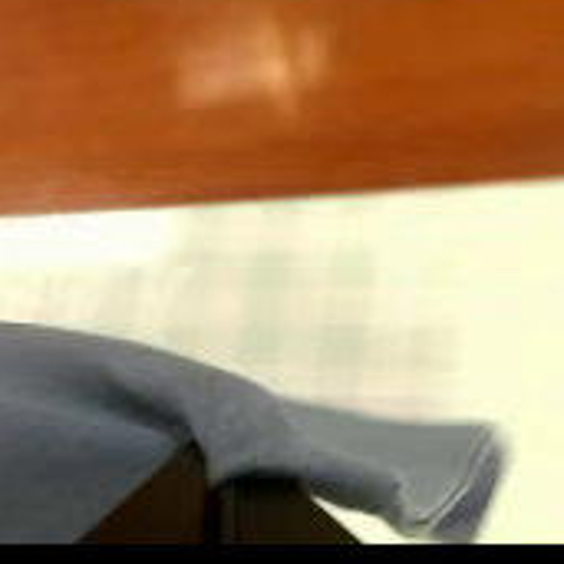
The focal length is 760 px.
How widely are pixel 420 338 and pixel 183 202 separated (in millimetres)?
295

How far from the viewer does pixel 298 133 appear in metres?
0.766

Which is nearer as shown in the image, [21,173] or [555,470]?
[555,470]

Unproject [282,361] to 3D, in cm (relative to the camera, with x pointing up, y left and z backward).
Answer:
(-7.1, 0.0, -68.2)

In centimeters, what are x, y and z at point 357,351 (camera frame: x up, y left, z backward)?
(-6.1, -6.6, -66.8)

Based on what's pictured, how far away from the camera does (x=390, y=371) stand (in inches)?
25.69

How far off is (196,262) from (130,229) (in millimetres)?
94

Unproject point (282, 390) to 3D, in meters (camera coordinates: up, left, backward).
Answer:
(-0.096, 0.000, -0.668)

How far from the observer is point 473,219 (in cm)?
70.2

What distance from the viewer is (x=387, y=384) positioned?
0.648 meters

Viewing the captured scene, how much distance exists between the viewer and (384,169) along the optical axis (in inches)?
29.65

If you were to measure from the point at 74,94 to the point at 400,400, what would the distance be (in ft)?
1.593

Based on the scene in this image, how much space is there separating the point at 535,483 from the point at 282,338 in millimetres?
240

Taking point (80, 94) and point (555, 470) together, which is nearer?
point (555, 470)

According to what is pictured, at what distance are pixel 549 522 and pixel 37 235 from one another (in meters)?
0.583

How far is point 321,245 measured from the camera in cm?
72.7

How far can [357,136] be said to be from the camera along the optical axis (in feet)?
2.472

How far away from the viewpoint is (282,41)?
75.1 cm

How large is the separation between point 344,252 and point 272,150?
14.1cm

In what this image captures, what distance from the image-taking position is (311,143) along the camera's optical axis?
76.6 centimetres
